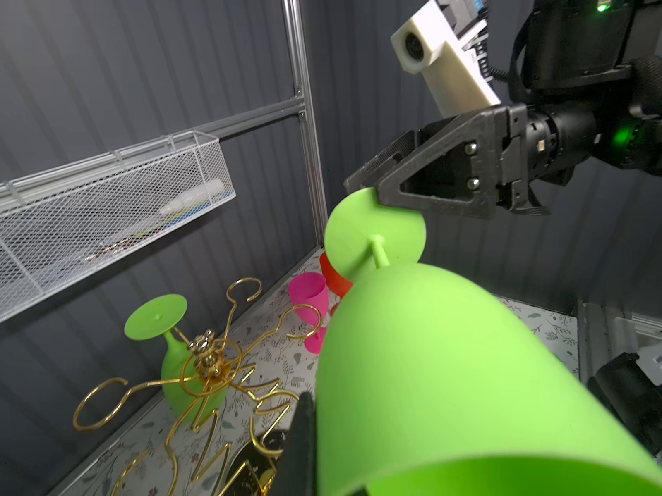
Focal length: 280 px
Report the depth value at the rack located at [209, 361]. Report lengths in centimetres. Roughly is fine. About 29 cm
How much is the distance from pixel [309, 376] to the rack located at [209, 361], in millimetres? About 361 mm
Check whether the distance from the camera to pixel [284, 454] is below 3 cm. No
